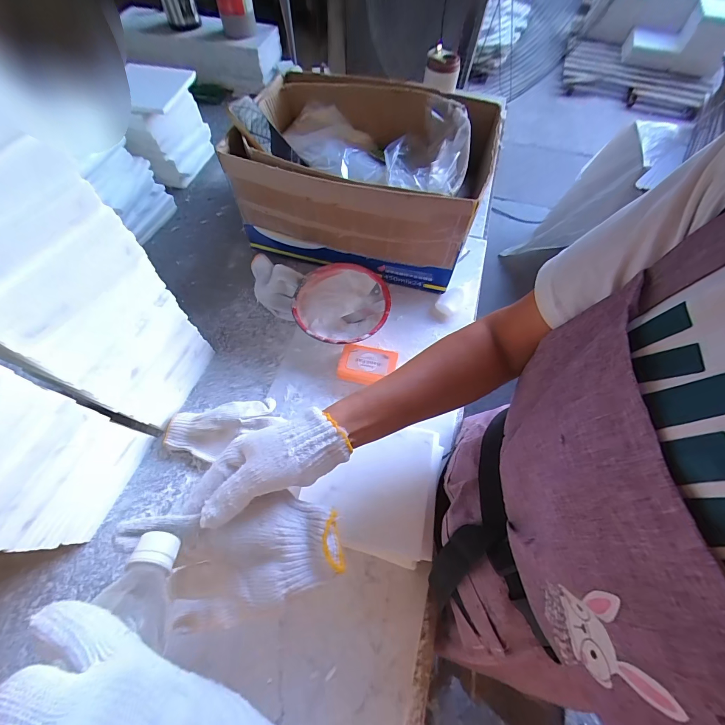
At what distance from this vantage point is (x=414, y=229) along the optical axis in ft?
1.681

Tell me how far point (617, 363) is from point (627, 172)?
144.9 centimetres

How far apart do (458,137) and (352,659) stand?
0.725 metres

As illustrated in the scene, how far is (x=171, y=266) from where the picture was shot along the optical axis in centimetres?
67.7

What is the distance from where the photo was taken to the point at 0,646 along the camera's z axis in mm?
406

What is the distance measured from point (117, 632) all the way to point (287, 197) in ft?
1.764

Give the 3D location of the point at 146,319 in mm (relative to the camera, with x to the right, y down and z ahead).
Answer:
(-275, -55, 424)

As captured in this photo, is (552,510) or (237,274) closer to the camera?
(552,510)

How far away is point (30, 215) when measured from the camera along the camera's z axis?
27.6 cm

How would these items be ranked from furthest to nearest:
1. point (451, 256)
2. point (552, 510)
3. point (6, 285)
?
1. point (451, 256)
2. point (6, 285)
3. point (552, 510)

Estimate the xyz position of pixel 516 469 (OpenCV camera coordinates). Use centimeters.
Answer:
(13.3, 9.2, 28.6)

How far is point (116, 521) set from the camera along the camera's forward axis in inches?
18.54

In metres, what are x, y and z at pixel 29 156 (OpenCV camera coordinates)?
(-0.257, -0.159, 0.257)

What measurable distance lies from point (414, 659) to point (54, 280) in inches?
22.24

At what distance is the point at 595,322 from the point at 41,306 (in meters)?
0.467

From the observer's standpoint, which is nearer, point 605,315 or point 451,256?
point 605,315

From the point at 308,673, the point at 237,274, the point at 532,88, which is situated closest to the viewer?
the point at 308,673

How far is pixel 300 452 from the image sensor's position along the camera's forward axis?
27.2cm

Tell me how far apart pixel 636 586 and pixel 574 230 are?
1.466 m

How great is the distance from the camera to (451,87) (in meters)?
0.729

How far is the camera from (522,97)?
5.509 ft

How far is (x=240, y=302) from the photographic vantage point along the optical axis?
2.098 feet

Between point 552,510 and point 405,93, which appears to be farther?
point 405,93
